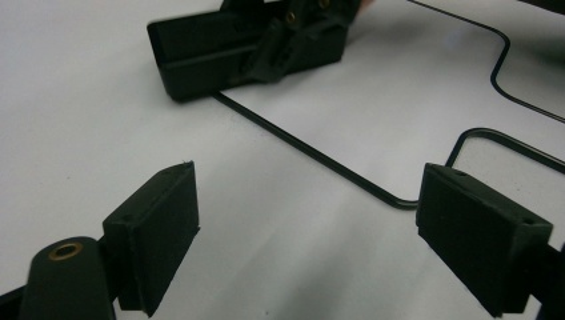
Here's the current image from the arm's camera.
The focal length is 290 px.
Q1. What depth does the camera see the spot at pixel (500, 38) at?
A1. Around 242 mm

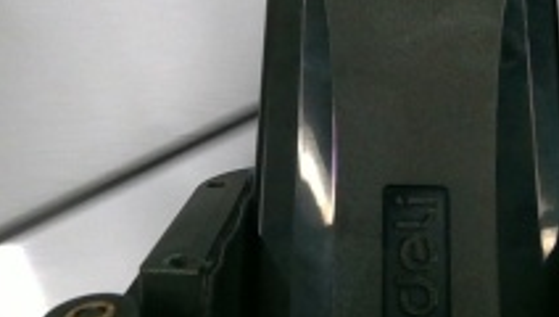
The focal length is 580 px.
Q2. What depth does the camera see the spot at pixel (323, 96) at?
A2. Around 80 mm

